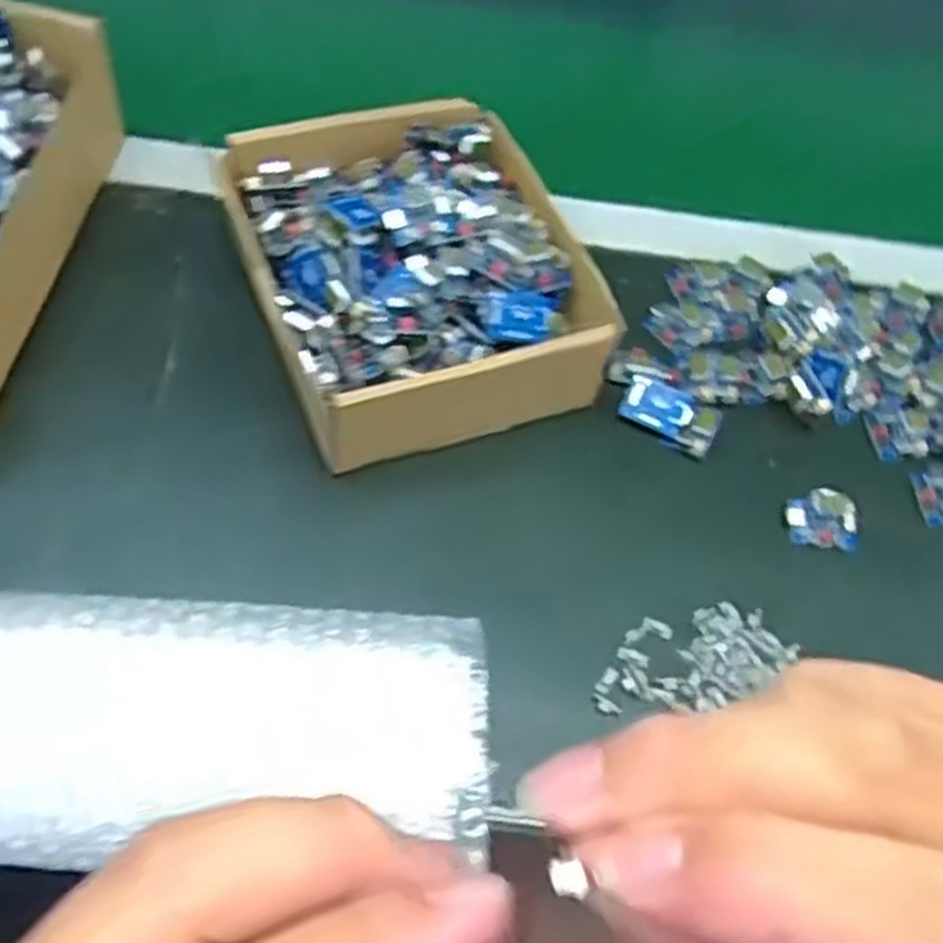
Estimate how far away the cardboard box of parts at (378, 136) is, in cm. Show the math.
Edge pixels: (370, 109), (468, 441)
Actual span ≈ 16.6 cm
Apparent span = √((468 − 370)² + (441 − 109)²) = 346 px
Focal length ≈ 950 px
Depth = focal length × actual span / apparent span = 950 × 16.6 / 346 = 45.6 cm
